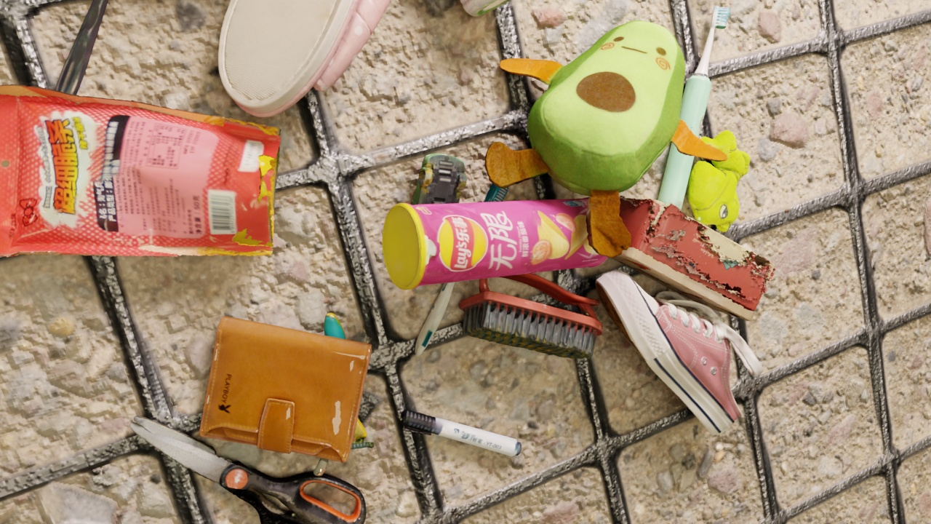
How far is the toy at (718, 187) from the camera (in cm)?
72.1
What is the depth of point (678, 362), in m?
0.640
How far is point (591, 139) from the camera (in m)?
0.572
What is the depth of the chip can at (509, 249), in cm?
60.0
